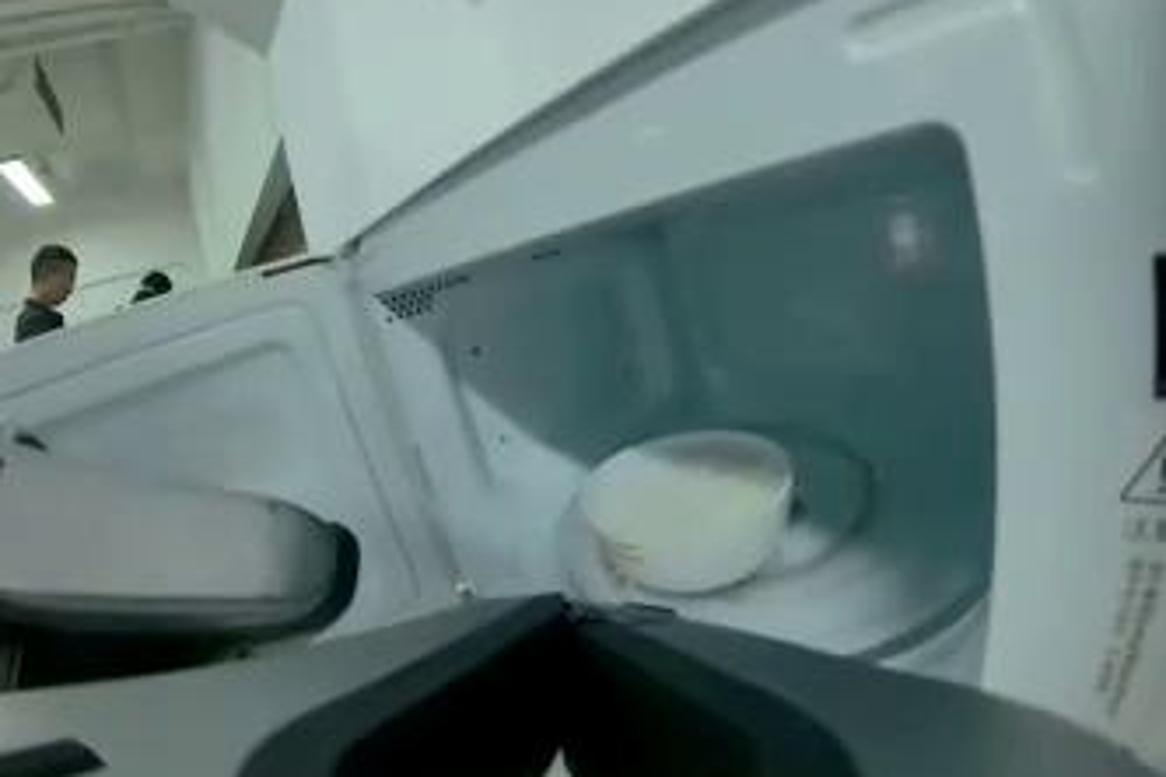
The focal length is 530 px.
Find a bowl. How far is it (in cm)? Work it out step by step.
Location: (691, 505)
Opposite edges: (579, 512), (789, 512)
Apparent size = 789 - 579 = 210 px
Actual size ≈ 9.1 cm
Depth = focal length · actual size / apparent size = 530 · 9.1 / 210 = 23.0 cm
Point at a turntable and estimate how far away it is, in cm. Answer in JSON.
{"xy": [817, 540], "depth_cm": 23.9}
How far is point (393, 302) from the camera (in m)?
0.290
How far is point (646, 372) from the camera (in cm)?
43.2
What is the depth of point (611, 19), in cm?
45.0
